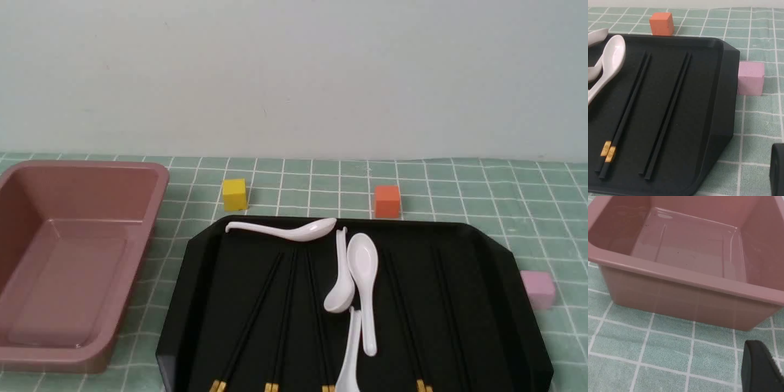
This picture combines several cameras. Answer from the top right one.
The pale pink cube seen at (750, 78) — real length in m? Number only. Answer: 0.051
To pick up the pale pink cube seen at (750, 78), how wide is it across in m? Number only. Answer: 0.036
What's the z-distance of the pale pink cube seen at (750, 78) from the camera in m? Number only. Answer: 0.350
